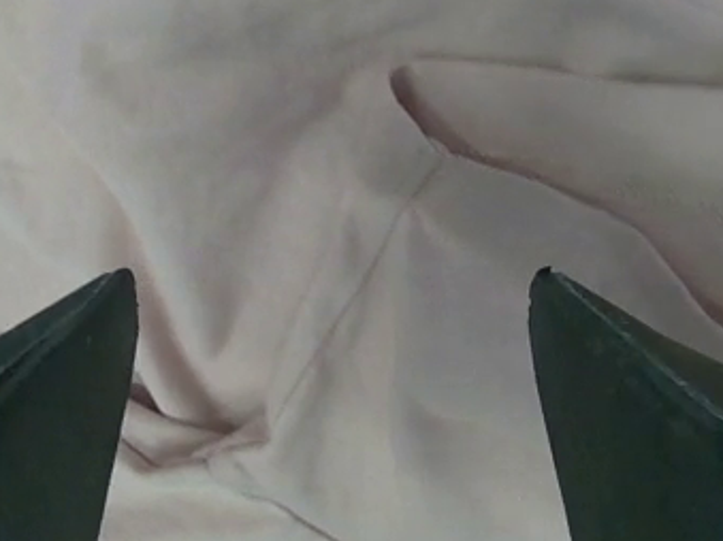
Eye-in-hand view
Estimate depth: the point at <158, 346>.
Its depth is about 23.0 cm.
Tell me which of the point at <404, 331> and the point at <75, 444> sits nearer to the lens.
The point at <75, 444>, by the look of it.
Which has the lower depth value, the point at <643, 444> or the point at <525, 194>?
Pretty sure it's the point at <643, 444>.
How far would I have to move to get from the point at <525, 194> to the point at <643, 444> in a straight line?
About 9.4 cm apart.
Say the depth of the point at <442, 111>.
Maybe 18.2 cm.
What's the distance between the point at <404, 331> and the point at <158, 346>?
~7.0 cm
